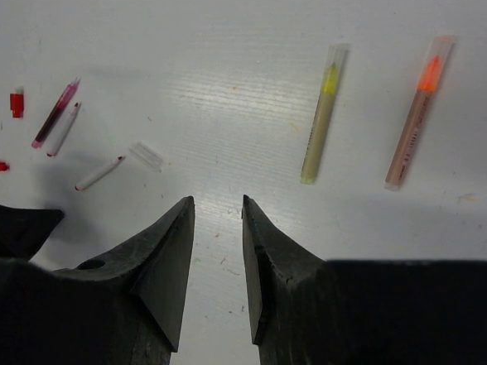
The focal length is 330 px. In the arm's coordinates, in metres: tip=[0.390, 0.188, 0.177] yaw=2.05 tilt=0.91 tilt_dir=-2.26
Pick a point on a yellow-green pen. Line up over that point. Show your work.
Yellow-green pen: pixel (336, 56)
Going straight down, the gripper lands at: (303, 176)
Error right in the picture ≈ 0.025 m
Error up in the picture ≈ 0.103 m
Picture right, in the arm's axes = (cos(yaw), sin(yaw)) = (cos(2.05), sin(2.05)) = (-0.461, 0.887)
Picture up, in the arm's axes = (-sin(yaw), cos(yaw)) = (-0.887, -0.461)
Move = error right × picture right + error up × picture up = 0.025 × (-0.461, 0.887) + 0.103 × (-0.887, -0.461) = (-0.103, -0.025) m
New position = tip + move = (0.390, 0.188) + (-0.103, -0.025) = (0.287, 0.163) m
Length of the move = √((-0.103)² + (-0.025)²) = 0.106 m
Already lined up (within 0.02 m)? 0.106 ≥ 0.02, so no
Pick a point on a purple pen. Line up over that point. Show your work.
Purple pen: pixel (71, 88)
Going straight down, the gripper lands at: (303, 176)
Error right in the picture ≈ -0.291 m
Error up in the picture ≈ 0.098 m
Picture right, in the arm's axes = (cos(yaw), sin(yaw)) = (cos(2.05), sin(2.05)) = (-0.461, 0.887)
Picture up, in the arm's axes = (-sin(yaw), cos(yaw)) = (-0.887, -0.461)
Move = error right × picture right + error up × picture up = -0.291 × (-0.461, 0.887) + 0.098 × (-0.887, -0.461) = (0.047, -0.303) m
New position = tip + move = (0.390, 0.188) + (0.047, -0.303) = (0.437, -0.115) m
Length of the move = √(0.047² + (-0.303)²) = 0.307 m
Already lined up (within 0.02 m)? 0.307 ≥ 0.02, so no
